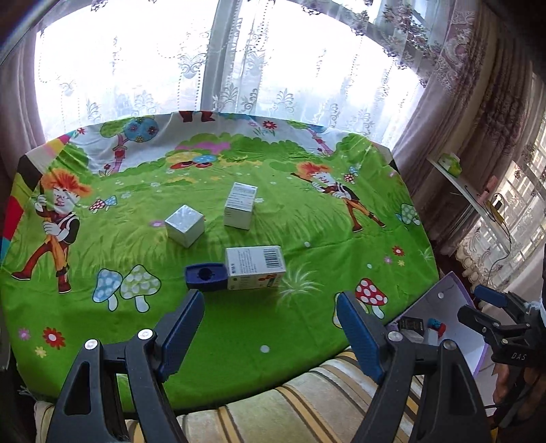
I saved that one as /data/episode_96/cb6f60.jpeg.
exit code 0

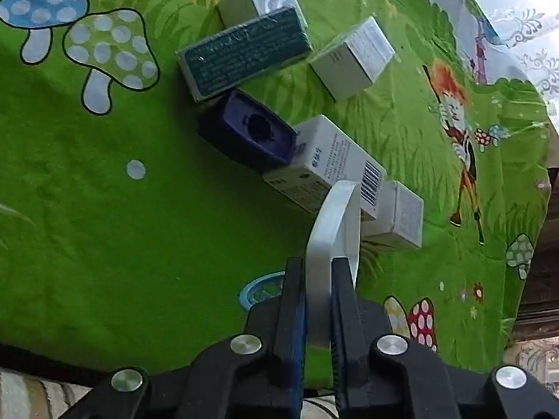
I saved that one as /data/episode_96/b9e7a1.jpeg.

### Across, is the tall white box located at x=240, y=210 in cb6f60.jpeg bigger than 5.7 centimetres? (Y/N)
N

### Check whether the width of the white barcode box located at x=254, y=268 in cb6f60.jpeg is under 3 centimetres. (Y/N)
N

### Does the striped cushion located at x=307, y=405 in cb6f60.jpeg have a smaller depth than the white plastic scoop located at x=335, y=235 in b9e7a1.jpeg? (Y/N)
N

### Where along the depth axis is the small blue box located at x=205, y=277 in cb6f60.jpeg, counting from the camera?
23.6 centimetres

